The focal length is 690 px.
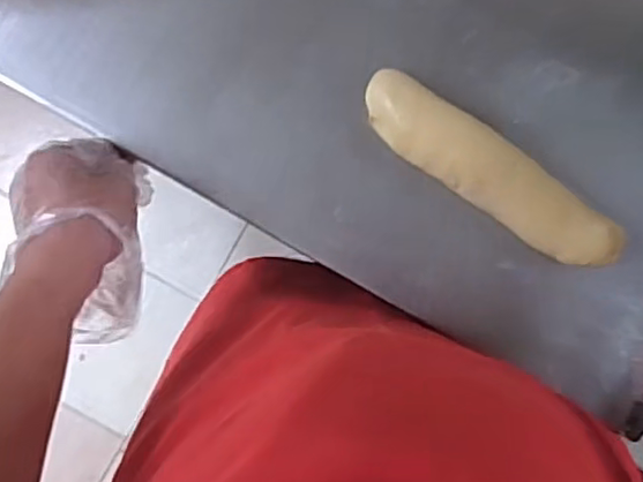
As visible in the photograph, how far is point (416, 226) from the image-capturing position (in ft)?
1.849

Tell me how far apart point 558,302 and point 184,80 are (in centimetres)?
35.2

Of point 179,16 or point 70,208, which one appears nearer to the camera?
point 70,208

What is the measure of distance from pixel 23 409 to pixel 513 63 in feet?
1.396

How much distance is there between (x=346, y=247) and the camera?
550mm

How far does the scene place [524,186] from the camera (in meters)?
0.510

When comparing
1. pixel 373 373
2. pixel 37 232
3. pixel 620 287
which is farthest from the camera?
pixel 620 287

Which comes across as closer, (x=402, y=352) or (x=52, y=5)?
(x=402, y=352)

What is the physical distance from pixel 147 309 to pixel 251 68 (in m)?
0.953

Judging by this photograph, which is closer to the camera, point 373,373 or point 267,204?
point 373,373

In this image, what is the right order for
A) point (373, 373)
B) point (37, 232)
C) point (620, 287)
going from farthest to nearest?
1. point (620, 287)
2. point (37, 232)
3. point (373, 373)

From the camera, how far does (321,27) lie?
0.550 metres

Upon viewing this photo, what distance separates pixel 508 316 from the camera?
1.867ft

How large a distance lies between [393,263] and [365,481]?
0.967ft

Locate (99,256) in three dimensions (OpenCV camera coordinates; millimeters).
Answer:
(-145, 10, 485)

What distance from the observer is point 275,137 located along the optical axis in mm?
558

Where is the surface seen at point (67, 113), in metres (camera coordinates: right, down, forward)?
(-0.194, -0.100, 0.564)

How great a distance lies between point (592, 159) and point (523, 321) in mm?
145

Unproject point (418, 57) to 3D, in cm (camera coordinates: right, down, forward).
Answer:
(8.0, -15.0, 55.4)

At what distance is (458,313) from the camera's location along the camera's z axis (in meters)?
0.571

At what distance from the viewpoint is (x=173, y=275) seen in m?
1.430

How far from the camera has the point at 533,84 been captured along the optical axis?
550mm
